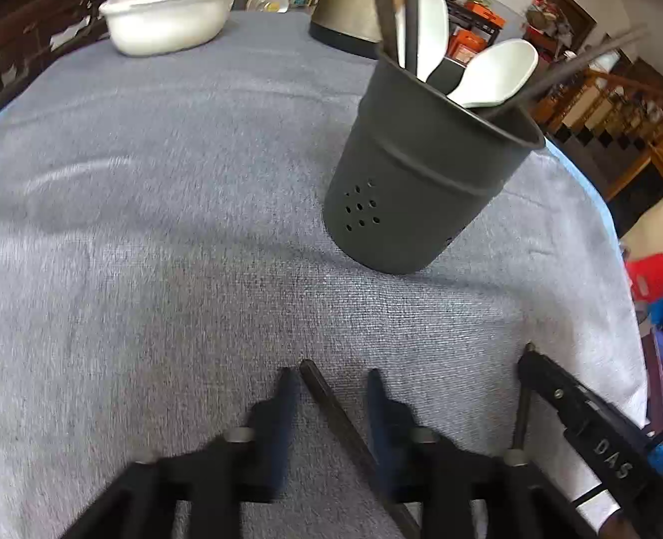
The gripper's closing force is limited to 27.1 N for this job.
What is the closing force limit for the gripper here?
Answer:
The gripper's closing force is limited to 27.1 N.
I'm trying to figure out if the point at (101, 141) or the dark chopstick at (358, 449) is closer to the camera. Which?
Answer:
dark chopstick at (358, 449)
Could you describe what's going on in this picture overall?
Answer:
A gripper with dark jaws is held over a cloth-covered table, with a dark thin stick lying near its fingers. Further back are a dark grey cup holding white spoons and dark sticks, a white bowl and part of another container. A cluttered room with a wooden railing is visible in the background.
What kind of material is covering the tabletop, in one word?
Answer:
Cloth
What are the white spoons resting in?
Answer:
A dark grey cup
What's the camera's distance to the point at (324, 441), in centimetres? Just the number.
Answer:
11.9
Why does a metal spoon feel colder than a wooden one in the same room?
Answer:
Metal conducts heat away from your hand faster than wood does.
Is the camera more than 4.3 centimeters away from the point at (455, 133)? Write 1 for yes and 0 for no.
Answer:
1
